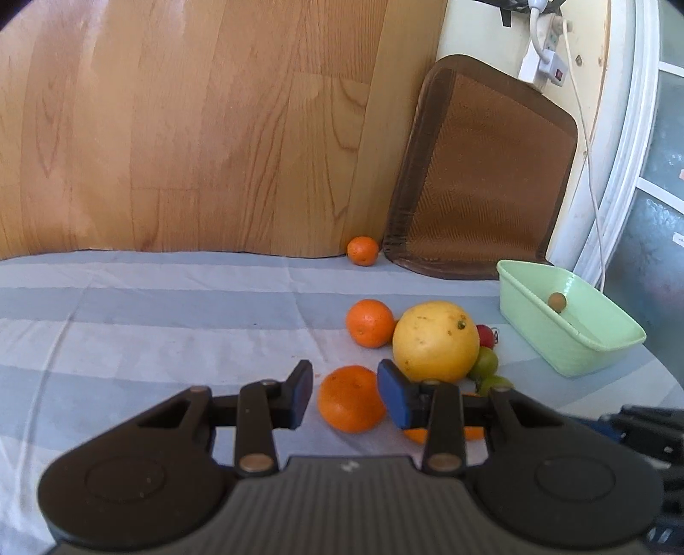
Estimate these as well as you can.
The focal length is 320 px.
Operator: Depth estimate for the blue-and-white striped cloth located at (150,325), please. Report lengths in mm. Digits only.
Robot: 222
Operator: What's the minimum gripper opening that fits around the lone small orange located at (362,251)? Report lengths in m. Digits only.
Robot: 0.042
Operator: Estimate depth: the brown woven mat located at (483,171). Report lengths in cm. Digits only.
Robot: 42.6
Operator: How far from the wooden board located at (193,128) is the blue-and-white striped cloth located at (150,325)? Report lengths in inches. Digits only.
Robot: 8.4
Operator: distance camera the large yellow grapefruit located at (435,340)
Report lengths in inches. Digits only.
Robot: 7.9
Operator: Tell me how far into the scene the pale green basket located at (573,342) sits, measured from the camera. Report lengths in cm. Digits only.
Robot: 23.2
